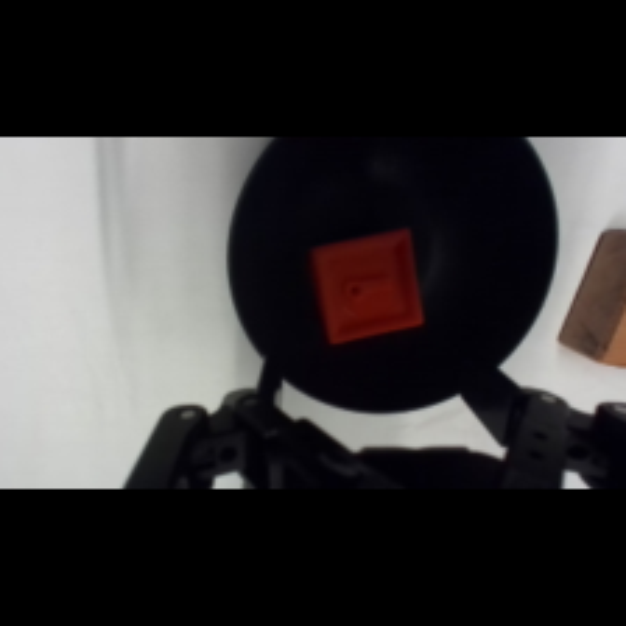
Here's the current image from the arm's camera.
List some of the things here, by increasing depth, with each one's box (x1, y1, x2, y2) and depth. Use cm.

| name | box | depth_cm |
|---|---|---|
| red square block | [313, 229, 425, 344] | 19.9 |
| black bowl | [229, 137, 559, 414] | 20.9 |
| brown wooden block | [559, 229, 626, 369] | 23.5 |

